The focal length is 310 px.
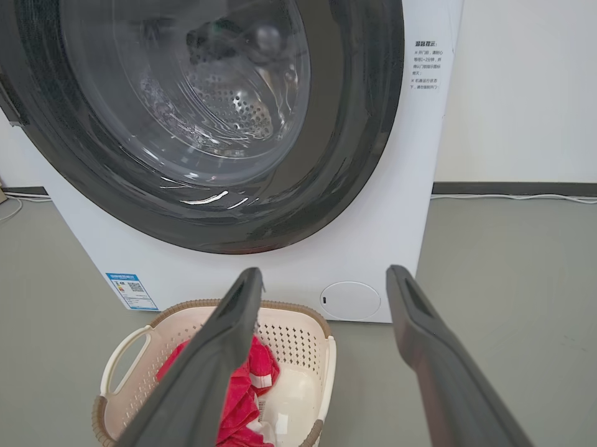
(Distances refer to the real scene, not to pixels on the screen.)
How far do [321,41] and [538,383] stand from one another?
62.7 cm

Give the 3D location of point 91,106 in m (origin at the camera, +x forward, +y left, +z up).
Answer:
(0.465, 0.293, 0.166)

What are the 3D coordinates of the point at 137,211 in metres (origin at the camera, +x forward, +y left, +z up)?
(0.510, 0.255, 0.019)

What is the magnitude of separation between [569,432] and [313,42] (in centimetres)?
65.7

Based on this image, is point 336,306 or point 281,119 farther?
point 336,306

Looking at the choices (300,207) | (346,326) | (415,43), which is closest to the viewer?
(415,43)

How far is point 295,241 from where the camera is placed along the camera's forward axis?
48.6 cm

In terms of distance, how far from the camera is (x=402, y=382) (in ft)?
1.692

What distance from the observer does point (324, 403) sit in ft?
1.174

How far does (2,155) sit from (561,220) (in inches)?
76.93

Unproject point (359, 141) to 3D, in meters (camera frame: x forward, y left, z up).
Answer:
(0.394, -0.077, 0.103)

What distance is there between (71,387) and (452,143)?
112.0 cm

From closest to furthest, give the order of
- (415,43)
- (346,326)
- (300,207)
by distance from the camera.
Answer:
(415,43), (300,207), (346,326)

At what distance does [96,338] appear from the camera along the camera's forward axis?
0.701 m

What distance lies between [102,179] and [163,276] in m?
0.228

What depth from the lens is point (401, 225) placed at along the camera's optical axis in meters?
0.478

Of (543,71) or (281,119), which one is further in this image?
(543,71)

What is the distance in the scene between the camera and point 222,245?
514 mm

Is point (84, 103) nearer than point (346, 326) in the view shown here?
Yes

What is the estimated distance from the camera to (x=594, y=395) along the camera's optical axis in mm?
442

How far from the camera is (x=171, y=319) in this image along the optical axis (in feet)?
1.766

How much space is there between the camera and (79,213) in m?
0.573

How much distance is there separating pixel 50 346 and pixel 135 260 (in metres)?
0.323
